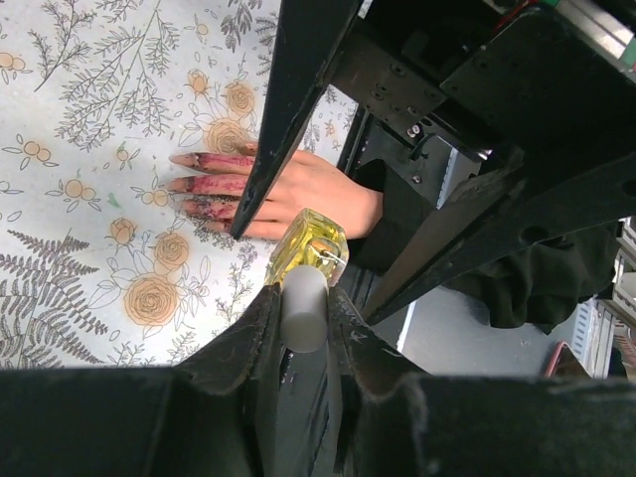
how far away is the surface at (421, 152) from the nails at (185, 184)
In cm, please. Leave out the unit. 27.7
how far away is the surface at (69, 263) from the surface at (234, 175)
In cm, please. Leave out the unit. 13.6
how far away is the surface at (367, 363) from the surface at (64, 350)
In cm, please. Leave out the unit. 28.6
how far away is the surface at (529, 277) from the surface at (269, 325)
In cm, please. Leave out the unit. 46.6
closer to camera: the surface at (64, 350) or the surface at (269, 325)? surface at (269, 325)
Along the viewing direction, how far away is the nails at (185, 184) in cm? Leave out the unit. 33.4
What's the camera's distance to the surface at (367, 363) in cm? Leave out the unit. 8.1
